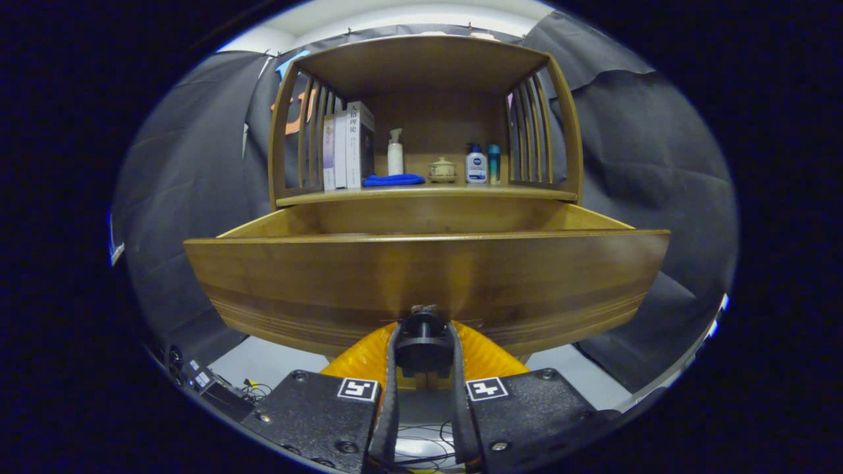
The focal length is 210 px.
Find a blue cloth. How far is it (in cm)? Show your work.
Location: (396, 180)
Endpoints: (364, 180), (423, 178)
Span in pixels = √((423 - 364)² + (180 - 178)²) = 59 px
True span ≈ 14.2 cm
Depth = focal length · true span / span in pixels = 210 · 14.2 / 59 = 50.5 cm
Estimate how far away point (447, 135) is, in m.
0.563
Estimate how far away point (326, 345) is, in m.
0.153
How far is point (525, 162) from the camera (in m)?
0.475
